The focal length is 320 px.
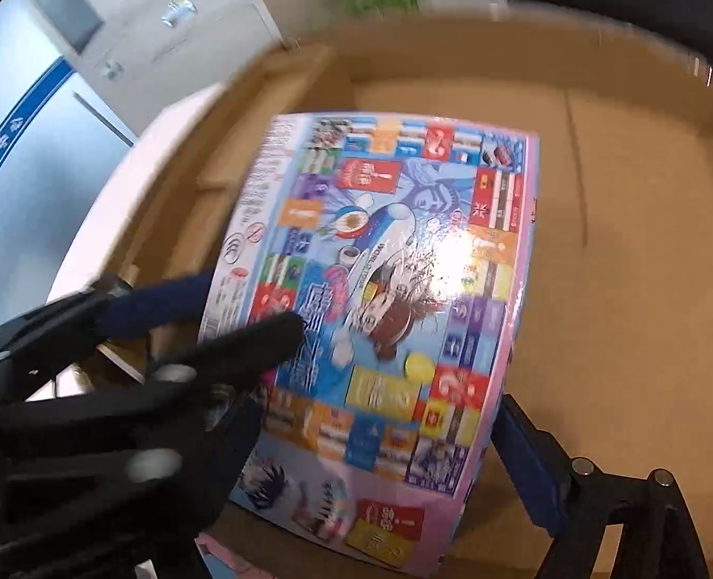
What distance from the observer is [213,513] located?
5.2 cm

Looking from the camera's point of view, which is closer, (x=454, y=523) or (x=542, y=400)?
(x=454, y=523)

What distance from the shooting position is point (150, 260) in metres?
0.16

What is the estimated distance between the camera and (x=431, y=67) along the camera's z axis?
215 millimetres

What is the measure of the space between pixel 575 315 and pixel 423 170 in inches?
3.93

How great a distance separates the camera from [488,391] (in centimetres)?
8.5

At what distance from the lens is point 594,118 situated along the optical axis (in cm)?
16.5

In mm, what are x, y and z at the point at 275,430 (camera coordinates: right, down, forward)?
(-29, 50, 104)

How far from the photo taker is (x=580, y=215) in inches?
5.71

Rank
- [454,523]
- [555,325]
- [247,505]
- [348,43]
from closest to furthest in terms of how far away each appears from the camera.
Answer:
[454,523] < [247,505] < [555,325] < [348,43]

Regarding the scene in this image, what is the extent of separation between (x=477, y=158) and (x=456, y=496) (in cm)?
11.2

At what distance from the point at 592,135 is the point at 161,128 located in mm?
615

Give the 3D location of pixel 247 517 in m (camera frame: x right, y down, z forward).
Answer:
(-0.044, 0.089, 0.098)

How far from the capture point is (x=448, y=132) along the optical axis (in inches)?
4.17

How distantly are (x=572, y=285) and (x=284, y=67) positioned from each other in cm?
25.0

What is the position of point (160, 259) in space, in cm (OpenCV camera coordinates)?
(-11.8, -2.0, 16.8)

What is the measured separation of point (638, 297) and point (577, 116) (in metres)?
0.14

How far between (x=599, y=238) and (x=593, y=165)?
58 millimetres

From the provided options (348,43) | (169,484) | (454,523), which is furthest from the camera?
(348,43)

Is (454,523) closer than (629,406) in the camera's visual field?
Yes

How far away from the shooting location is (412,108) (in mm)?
223

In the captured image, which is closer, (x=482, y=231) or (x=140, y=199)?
(x=482, y=231)

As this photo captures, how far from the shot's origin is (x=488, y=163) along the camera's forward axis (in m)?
0.10
